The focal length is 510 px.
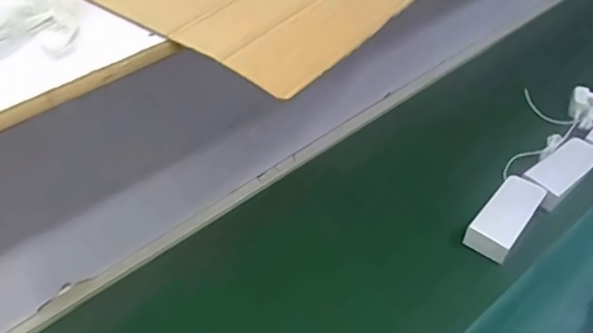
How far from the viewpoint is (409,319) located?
954 mm

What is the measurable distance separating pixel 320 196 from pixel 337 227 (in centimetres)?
6.8

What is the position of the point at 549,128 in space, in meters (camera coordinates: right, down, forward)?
(0.472, -0.070, 0.958)

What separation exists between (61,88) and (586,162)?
84.1cm

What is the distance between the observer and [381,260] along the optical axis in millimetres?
960

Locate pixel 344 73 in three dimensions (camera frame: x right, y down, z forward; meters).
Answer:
(0.088, -0.169, 0.931)

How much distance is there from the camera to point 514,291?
788 mm

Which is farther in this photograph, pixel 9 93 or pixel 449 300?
pixel 449 300

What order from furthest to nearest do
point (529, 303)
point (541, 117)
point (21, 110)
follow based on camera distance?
point (541, 117), point (529, 303), point (21, 110)

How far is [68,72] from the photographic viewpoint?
393 mm

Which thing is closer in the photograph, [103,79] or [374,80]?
[103,79]

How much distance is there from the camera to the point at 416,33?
0.995m

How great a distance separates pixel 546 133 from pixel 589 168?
4.07 inches

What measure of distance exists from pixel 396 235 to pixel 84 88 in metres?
0.676

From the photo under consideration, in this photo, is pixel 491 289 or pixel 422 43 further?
pixel 422 43

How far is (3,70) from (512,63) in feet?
3.046

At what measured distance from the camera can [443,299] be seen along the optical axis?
91.5 cm

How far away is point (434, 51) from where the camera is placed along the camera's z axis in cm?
105.8

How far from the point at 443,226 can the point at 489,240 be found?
201mm

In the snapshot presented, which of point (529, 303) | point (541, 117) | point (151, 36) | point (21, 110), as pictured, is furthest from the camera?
point (541, 117)

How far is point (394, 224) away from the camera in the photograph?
0.937 metres

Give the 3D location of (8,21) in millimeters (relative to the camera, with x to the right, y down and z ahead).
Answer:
(-246, -124, 438)

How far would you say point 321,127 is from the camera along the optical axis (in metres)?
0.987
